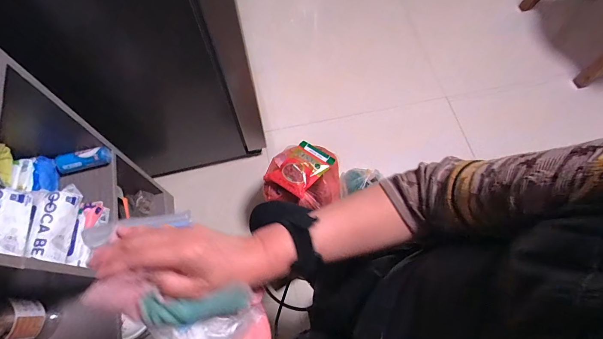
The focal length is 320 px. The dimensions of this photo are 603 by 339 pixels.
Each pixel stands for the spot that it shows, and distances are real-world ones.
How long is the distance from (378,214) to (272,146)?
95.5 cm

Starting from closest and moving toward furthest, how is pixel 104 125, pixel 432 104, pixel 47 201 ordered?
pixel 47 201
pixel 104 125
pixel 432 104

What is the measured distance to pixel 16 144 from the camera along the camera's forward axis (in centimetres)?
70.2

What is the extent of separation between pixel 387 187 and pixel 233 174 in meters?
0.980

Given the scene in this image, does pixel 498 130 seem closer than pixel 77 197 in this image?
No

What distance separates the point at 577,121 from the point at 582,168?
5.292ft

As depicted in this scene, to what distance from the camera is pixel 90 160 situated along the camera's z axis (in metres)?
0.761

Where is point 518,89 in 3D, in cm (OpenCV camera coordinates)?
(92.2, -33.9, 137.6)

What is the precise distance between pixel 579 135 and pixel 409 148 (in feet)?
2.492

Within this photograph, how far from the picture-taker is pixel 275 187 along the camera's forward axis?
3.119ft

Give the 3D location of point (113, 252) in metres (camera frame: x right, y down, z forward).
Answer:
(-0.160, 0.071, 0.276)

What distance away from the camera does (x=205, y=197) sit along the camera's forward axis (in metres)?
1.263

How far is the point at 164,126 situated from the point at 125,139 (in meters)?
0.137

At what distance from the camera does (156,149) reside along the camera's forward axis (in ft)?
3.756

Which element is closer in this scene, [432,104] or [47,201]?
[47,201]

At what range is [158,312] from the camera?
0.901 feet

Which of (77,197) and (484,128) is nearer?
(77,197)

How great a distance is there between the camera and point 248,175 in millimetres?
1292

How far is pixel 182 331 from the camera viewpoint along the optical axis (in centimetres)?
29.2

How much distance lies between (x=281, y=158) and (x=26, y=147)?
608 millimetres

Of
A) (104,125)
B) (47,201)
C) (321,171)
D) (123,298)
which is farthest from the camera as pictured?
(104,125)

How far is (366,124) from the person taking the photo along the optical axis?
55.85 inches

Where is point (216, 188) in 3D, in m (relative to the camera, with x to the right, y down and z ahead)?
(-0.334, 0.073, 1.274)
